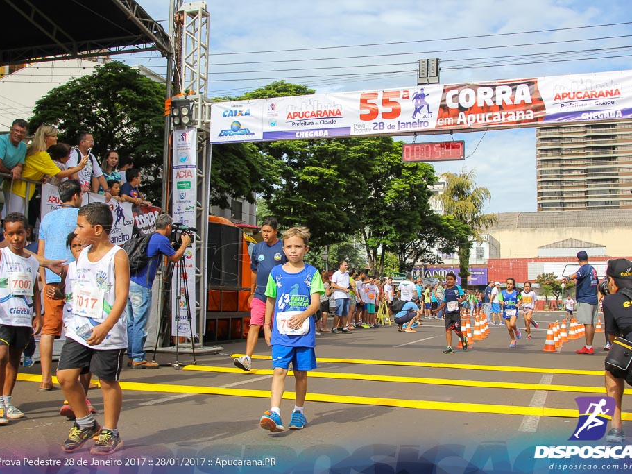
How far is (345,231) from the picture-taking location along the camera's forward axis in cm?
3523

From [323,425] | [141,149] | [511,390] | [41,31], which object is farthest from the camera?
[141,149]

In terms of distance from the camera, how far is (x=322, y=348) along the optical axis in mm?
12782

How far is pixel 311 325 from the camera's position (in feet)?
17.0

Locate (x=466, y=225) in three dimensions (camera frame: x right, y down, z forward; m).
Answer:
(12.66, -0.93, 51.85)

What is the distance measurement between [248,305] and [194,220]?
3241 millimetres

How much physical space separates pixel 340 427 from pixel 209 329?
28.3ft

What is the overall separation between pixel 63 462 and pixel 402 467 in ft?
7.18

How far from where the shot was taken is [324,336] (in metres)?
17.0

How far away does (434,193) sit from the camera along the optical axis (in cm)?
5287

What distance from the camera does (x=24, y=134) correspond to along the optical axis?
868 cm

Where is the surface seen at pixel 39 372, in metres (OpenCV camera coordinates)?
(-3.65, 1.79, 8.11)

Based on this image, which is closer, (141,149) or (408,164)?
(141,149)

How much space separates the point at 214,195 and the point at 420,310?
9338 millimetres

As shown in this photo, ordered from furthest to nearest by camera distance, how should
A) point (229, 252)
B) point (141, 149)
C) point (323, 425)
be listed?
point (141, 149) → point (229, 252) → point (323, 425)

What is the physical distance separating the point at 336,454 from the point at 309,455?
194 mm

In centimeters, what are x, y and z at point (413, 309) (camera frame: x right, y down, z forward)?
(323, 240, 2049)

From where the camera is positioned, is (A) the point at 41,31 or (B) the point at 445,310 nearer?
(B) the point at 445,310

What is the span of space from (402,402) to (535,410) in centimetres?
128

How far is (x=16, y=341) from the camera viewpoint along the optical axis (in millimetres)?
5381

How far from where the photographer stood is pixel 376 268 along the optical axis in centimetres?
4496

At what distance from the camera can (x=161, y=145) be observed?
74.8 ft

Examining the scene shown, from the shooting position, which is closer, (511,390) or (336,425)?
(336,425)
